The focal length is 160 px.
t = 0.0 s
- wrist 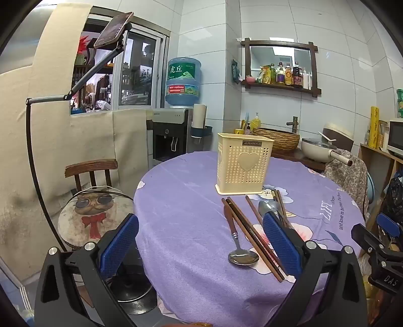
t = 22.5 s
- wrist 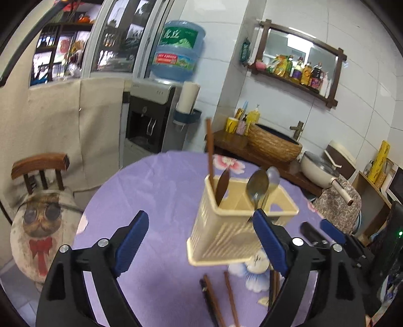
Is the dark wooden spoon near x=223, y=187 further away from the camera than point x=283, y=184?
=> No
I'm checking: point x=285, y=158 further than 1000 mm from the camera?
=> No
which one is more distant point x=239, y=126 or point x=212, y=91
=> Point x=239, y=126
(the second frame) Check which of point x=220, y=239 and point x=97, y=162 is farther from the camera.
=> Point x=97, y=162
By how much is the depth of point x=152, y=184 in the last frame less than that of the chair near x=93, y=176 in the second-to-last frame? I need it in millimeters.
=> 178 mm
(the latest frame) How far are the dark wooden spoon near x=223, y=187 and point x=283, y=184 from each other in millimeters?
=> 503 mm
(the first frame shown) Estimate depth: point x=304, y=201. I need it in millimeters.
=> 364 mm
